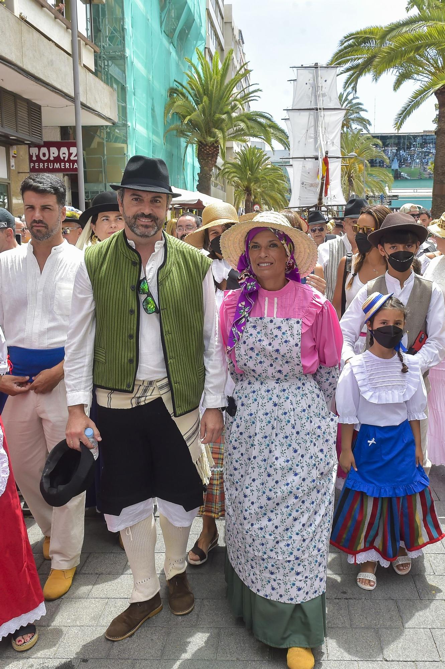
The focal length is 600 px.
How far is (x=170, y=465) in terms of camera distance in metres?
3.09

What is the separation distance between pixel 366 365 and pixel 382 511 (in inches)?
33.3

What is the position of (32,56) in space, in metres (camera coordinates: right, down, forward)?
(-3.66, -5.36, 11.55)

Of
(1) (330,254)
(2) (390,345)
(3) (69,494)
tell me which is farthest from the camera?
(1) (330,254)

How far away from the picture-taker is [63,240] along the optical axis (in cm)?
370

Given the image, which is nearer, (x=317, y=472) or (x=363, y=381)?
(x=317, y=472)

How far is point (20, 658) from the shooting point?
292cm

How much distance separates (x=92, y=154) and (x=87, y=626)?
19005mm

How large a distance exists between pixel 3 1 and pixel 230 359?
10.5 metres

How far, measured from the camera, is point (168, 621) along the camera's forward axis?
316 centimetres

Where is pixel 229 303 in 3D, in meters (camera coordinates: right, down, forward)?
(0.04, -0.16, 3.14)

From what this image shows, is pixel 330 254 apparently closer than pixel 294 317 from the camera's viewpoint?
No

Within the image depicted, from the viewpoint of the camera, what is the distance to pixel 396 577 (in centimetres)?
354

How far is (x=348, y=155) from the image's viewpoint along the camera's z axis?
41.7 m

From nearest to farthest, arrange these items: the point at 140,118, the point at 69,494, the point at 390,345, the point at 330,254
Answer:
the point at 69,494 → the point at 390,345 → the point at 330,254 → the point at 140,118

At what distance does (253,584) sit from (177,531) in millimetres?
545

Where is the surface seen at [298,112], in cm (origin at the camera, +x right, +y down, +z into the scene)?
(543, -1591, 4303)

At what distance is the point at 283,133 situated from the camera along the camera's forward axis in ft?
102

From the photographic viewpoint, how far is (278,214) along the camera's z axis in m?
3.00

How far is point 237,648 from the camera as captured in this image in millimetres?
2926

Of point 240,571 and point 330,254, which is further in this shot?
point 330,254

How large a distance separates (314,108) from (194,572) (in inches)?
1699

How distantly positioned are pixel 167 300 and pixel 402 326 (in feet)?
4.56
